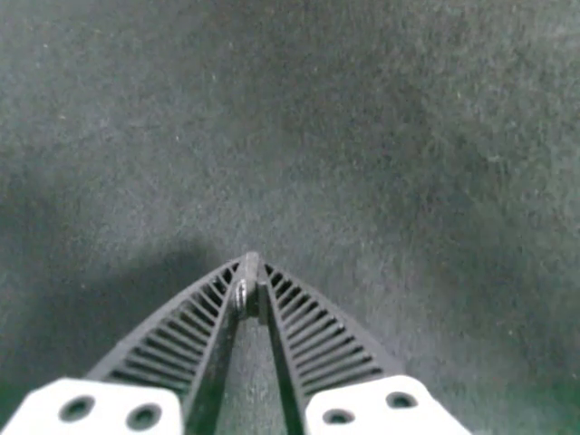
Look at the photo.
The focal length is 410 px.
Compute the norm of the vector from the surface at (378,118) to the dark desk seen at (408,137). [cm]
1.5 cm
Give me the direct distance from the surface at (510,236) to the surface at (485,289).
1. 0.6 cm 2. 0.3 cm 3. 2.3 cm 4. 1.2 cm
3.
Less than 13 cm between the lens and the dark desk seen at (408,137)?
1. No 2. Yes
1.
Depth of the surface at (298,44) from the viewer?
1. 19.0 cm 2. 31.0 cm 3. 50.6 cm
1.
